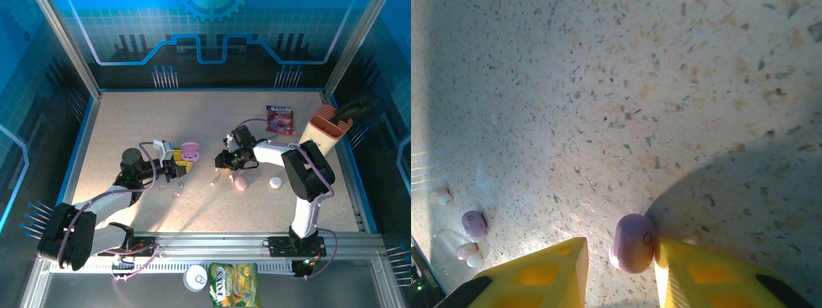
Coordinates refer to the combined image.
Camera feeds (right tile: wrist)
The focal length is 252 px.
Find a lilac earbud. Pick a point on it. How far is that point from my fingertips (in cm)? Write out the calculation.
Where the fingertips would meet: pixel (621, 250), depth ≈ 9.3 cm
Lilac earbud: pixel (633, 242), depth ≈ 9.0 cm
Ahead = object depth - fingertip depth = 9.0 - 9.3 = -0.3 cm
Right of the fingertips ≈ 0.4 cm
Down from the fingertips ≈ -0.4 cm
Total distance = √(ahead² + right² + down²) = √((-0.3)² + 0.4² + (-0.4)²) = 0.6 cm
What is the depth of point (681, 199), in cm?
8.8
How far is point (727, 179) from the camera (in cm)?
7.7
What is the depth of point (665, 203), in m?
0.093
